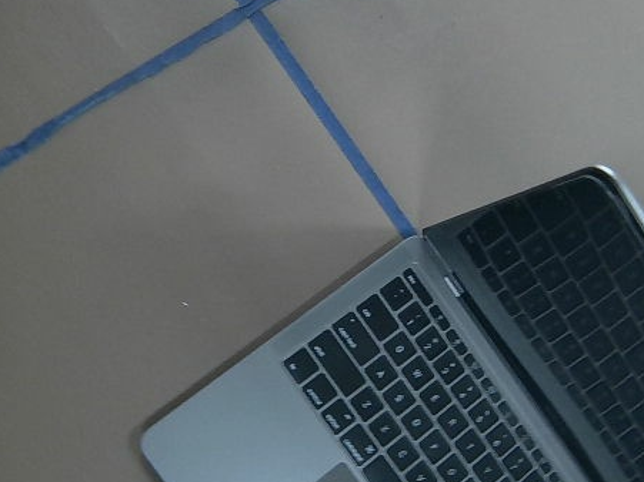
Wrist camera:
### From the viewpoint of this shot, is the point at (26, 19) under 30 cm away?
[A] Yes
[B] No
B

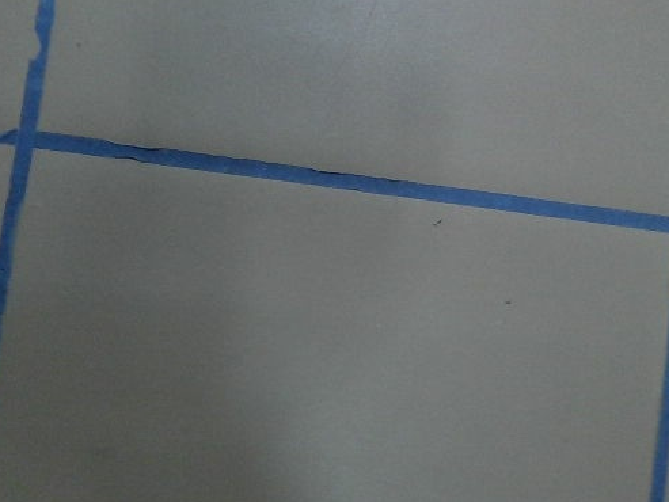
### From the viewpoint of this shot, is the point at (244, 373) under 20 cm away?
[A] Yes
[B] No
B

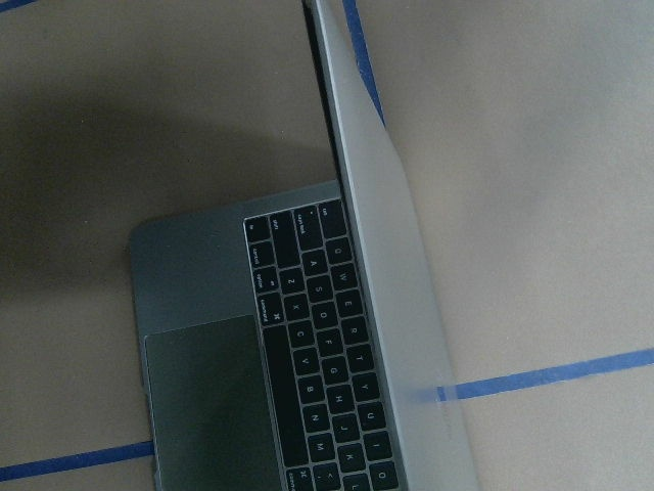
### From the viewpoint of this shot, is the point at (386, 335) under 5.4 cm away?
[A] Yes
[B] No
B

